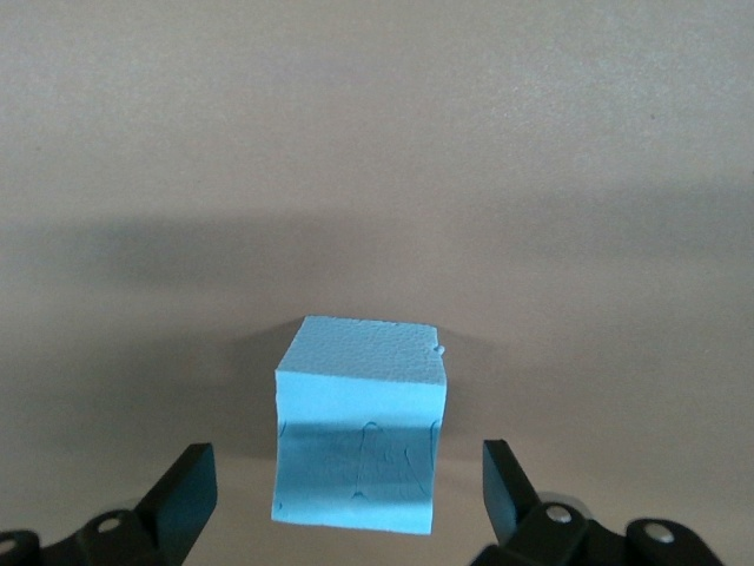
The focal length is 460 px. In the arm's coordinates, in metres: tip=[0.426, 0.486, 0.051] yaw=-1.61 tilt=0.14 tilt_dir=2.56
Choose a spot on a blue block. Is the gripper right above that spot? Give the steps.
Blue block: at (358, 407)
Where the gripper would land: (349, 450)
Gap right in the image ≈ 0.005 m
Gap up in the image ≈ 0.023 m
Image right, in the arm's axes = (cos(yaw), sin(yaw)) = (cos(-1.61), sin(-1.61)) = (-0.039, -0.999)
Image up, in the arm's axes = (-sin(yaw), cos(yaw)) = (0.999, -0.039)
Move = gap right * image right + gap up * image up = 0.005 * (-0.039, -0.999) + 0.023 * (0.999, -0.039) = (0.023, -0.006) m
New position = tip + move = (0.426, 0.486) + (0.023, -0.006) = (0.449, 0.480) m
Length of the move = sqrt(0.023^2 + (-0.006)^2) = 0.024 m
Lined up (within 0.02 m)? 0.024 >= 0.02, so no
